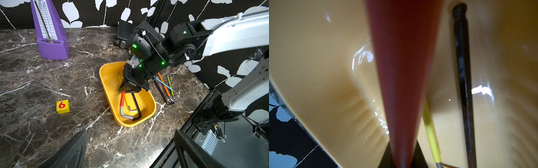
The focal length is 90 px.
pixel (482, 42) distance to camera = 0.062m.
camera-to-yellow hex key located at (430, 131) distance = 0.110m.
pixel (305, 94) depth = 0.080m.
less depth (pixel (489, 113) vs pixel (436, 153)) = Pixel (489, 113).
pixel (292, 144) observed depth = 0.378m.
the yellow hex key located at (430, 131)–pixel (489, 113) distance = 0.058m.
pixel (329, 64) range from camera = 0.086m.
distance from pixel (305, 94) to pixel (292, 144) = 0.514m.
